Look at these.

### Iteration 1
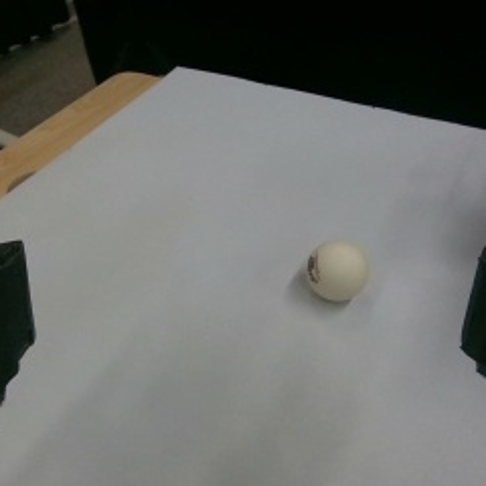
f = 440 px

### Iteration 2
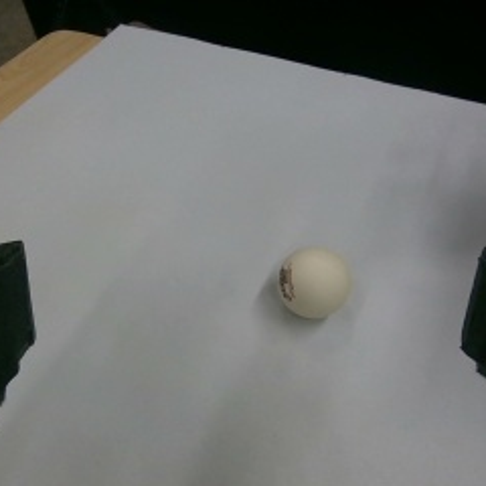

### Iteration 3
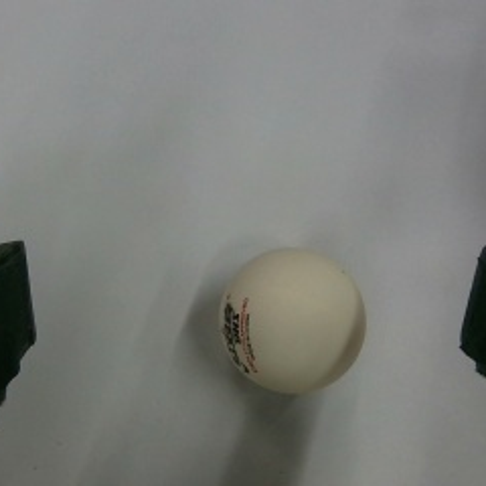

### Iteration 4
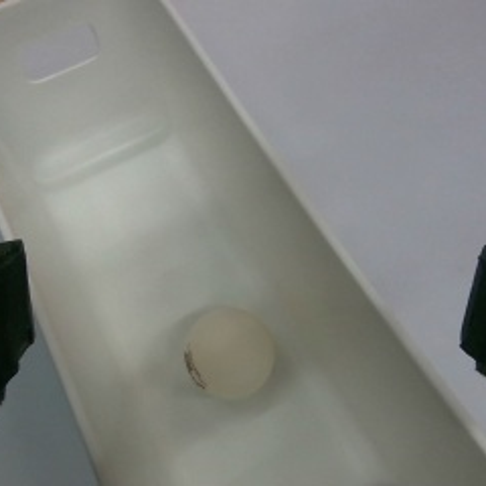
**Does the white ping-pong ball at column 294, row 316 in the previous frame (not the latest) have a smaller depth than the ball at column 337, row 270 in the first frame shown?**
Yes.

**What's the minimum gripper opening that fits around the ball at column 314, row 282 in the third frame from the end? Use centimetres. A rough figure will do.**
4cm.

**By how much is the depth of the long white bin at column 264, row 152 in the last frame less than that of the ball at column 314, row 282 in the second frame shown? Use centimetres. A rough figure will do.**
7cm.

